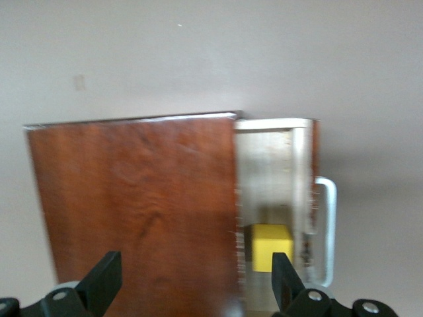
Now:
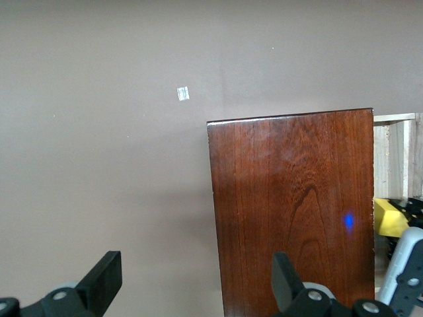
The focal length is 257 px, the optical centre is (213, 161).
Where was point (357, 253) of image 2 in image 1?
[221, 301]
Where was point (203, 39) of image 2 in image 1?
[98, 16]
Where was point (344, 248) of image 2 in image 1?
[203, 293]
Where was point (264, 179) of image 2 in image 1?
[98, 201]
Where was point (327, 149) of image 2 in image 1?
[173, 167]
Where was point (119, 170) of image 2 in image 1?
[22, 167]
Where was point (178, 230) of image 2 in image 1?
hidden
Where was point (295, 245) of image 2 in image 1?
[142, 283]
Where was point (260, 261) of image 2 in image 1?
hidden
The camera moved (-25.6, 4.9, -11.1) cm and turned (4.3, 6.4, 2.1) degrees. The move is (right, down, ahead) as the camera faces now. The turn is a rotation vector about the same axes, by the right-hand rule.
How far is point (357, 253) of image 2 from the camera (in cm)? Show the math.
Same point in image 1: (221, 301)
Lens distortion: small
With the camera's turn undone = (221, 301) rotated by (-4.3, -6.4, -2.1) degrees = (198, 328)
Parallax in x = 198 - 357 = -159 px
Pixels from centre = 198 - 213 = -15 px
Depth = (focal length · move right - pixels from centre · move ahead) / parallax = (257 · (-25.6) - (-15) · (-11.1)) / (-159) = (-6579.2 - 166.5) / (-159) = -6745.7 / (-159) = 42.4 cm
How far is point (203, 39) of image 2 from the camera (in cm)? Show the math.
Same point in image 1: (98, 16)
Lens distortion: small
With the camera's turn undone = (98, 16) rotated by (-4.3, -6.4, -2.1) degrees = (62, 38)
Parallax in x = 62 - 203 = -141 px
Pixels from centre = 62 - 213 = -151 px
Depth = (focal length · move right - pixels from centre · move ahead) / parallax = (257 · (-25.6) - (-151) · (-11.1)) / (-141) = (-6579.2 - 1676.1) / (-141) = -8255.3 / (-141) = 58.5 cm
